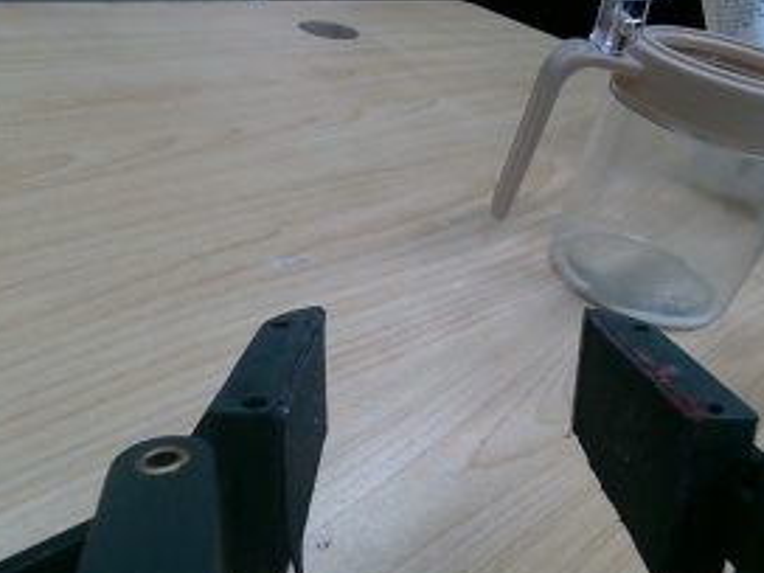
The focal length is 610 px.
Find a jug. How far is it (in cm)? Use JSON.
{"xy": [717, 124], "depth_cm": 19.2}
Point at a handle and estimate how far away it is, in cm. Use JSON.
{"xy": [574, 54], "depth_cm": 20.2}
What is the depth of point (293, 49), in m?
0.441
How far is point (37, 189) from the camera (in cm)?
24.4
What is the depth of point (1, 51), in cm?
34.5
